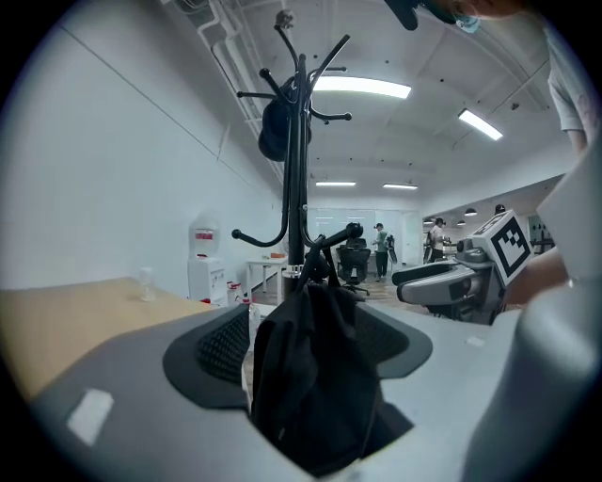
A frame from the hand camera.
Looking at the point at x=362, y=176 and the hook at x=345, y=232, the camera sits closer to the hook at x=345, y=232.
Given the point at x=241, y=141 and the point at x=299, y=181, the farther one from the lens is the point at x=241, y=141.
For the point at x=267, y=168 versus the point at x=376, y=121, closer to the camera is the point at x=376, y=121.
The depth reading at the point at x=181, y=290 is 4 feet.
